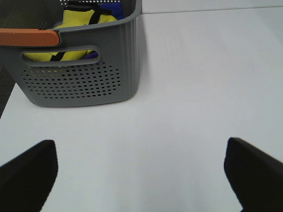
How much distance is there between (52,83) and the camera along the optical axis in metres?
0.374

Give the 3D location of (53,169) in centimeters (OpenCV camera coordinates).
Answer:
(-4.6, 3.8, 11.6)

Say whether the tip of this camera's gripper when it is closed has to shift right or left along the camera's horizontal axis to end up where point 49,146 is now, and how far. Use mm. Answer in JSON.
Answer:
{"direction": "left", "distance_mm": 46}

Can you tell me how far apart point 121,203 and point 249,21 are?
560 millimetres

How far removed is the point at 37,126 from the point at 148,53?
0.294 metres

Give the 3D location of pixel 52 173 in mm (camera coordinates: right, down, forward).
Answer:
(-46, 40, 115)

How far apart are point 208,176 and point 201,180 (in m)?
0.014

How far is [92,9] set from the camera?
1.650 ft

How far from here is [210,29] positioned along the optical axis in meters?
0.586

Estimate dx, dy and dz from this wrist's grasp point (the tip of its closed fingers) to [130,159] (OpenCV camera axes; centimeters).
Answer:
(-1.6, 7.4, 24.3)

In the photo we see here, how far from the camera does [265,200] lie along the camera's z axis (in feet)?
0.288

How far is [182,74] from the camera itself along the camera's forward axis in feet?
1.588

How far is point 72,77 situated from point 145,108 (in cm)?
14.8

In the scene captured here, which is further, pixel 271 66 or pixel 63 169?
pixel 271 66

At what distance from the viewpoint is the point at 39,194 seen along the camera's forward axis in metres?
0.102

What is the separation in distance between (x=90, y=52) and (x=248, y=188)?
34.2cm

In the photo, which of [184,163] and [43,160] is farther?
[184,163]

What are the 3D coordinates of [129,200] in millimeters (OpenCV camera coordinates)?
(-17, 154, 325)

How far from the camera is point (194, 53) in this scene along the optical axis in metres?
0.527

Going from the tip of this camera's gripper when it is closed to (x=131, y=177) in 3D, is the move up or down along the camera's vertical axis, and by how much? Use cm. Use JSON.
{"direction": "down", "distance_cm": 9.7}

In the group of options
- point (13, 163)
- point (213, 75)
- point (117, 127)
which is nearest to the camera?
point (13, 163)

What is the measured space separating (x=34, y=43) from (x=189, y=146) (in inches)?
11.23

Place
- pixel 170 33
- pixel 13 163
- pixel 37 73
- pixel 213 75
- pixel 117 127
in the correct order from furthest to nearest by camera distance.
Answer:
pixel 170 33 → pixel 213 75 → pixel 117 127 → pixel 37 73 → pixel 13 163

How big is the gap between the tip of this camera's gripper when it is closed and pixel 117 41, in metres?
0.224

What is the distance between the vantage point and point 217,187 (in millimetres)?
331

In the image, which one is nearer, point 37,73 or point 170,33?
point 37,73

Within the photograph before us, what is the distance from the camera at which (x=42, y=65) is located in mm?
334
